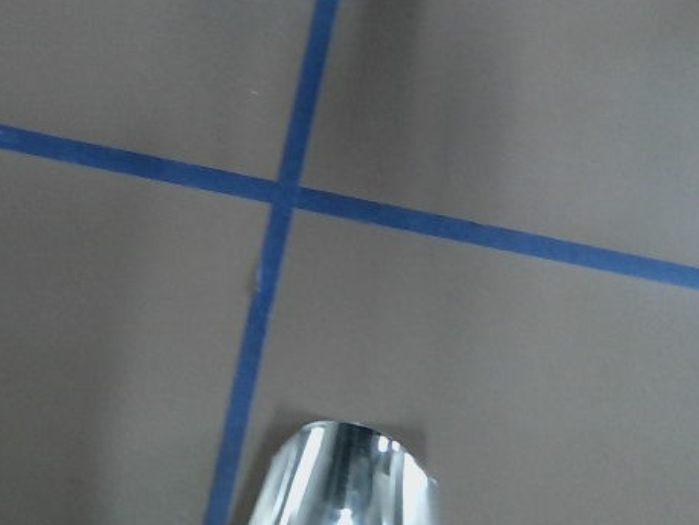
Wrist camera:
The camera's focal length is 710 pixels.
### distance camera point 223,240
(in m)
About 0.306 m

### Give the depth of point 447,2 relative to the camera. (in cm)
About 32.1 cm

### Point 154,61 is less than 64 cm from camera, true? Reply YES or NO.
YES

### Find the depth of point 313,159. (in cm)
About 31.2 cm

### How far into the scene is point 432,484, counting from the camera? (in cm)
About 32.0 cm

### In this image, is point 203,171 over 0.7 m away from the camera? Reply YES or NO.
NO

